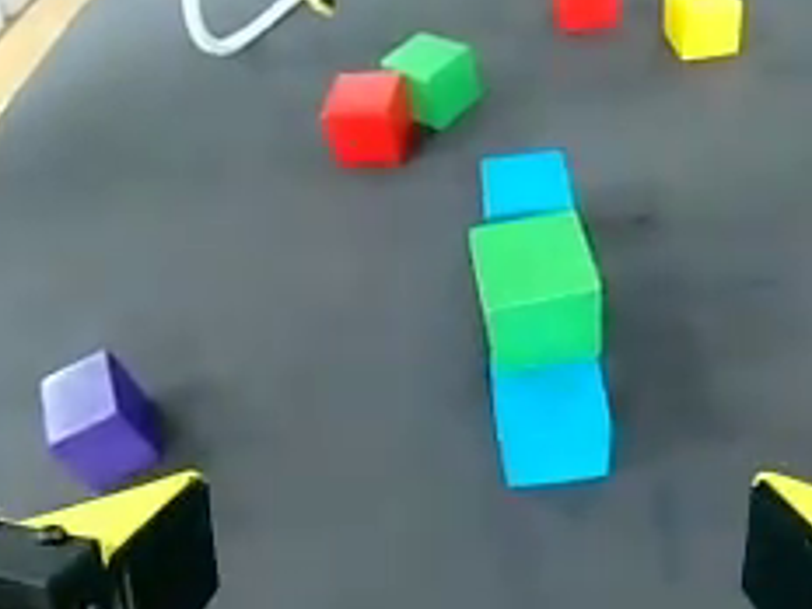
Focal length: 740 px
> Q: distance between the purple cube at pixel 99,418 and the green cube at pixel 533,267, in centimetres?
Just about 14.2 cm.
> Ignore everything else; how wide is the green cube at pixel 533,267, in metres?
Around 0.029 m across.
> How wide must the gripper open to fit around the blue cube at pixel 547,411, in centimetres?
About 2.9 cm, judging by the image.
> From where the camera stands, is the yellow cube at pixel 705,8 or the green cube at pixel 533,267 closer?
That would be the green cube.
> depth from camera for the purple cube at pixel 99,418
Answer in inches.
It's roughly 7.9 in from the lens.
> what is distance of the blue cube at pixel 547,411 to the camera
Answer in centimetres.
The camera is 19.1 cm from the blue cube at pixel 547,411.
